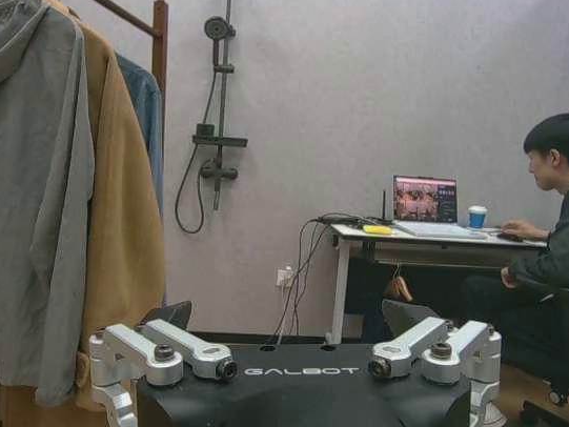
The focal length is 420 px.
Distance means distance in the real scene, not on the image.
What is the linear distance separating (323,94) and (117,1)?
112.6 centimetres

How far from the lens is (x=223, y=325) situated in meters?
2.277

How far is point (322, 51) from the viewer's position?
215.2cm

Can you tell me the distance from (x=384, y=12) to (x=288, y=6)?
1.633 feet

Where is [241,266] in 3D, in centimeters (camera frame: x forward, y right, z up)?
(224.7, -23.5, -28.8)

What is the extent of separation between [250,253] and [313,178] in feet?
1.740

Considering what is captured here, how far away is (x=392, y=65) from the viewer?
2196 millimetres

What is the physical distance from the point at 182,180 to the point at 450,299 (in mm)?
1426

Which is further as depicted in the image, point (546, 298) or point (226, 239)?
point (226, 239)

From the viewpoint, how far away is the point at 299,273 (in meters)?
2.263

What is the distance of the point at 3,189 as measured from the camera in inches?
25.36

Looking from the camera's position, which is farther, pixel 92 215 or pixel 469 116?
pixel 469 116

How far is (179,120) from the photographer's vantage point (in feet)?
6.966

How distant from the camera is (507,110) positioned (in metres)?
2.286

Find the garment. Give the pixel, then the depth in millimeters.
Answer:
[146,114], 882 millimeters

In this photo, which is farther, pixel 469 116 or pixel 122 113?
pixel 469 116

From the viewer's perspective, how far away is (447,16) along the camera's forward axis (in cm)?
219.2

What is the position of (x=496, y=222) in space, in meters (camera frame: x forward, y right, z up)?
(2.355, 1.184, -0.050)
